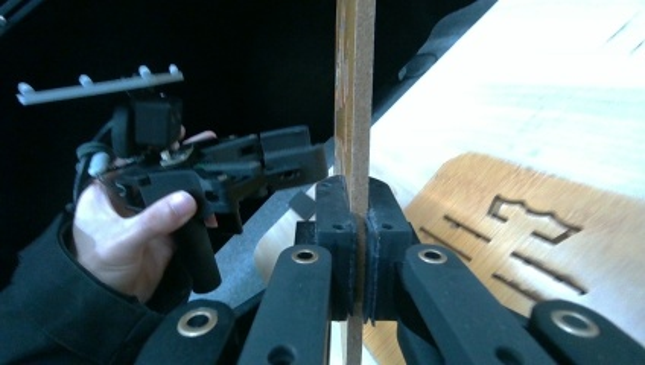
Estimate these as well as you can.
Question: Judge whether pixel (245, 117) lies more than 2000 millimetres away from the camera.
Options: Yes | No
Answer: No

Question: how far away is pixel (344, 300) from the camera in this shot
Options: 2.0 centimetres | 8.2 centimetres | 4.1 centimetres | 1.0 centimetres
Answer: 8.2 centimetres

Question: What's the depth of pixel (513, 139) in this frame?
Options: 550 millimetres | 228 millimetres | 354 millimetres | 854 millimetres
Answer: 228 millimetres

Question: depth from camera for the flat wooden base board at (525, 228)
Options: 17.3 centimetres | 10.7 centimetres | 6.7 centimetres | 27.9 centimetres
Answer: 17.3 centimetres

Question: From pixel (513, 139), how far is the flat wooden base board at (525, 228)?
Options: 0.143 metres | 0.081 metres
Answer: 0.081 metres

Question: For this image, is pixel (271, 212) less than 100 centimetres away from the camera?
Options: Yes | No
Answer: No

